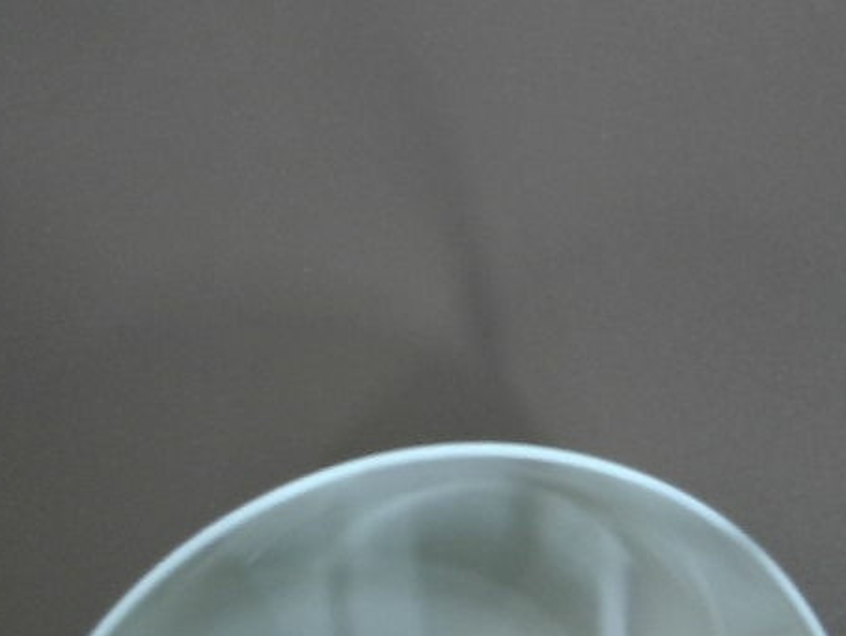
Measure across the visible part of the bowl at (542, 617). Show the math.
True size ≈ 12.7 cm
Opposite edges: (107, 617), (813, 617)
Apparent size = 813 − 107 = 706 px
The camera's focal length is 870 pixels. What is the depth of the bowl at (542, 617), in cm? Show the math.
Distance = focal length × true size / apparent size = 870 × 12.7 / 706 = 15.7 cm
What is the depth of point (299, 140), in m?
0.169
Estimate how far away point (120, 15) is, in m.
0.167
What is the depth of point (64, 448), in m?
0.168
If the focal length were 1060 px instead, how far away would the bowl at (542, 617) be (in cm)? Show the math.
Distance = focal length × true size / apparent size = 1060 × 12.7 / 706 = 19.1 cm
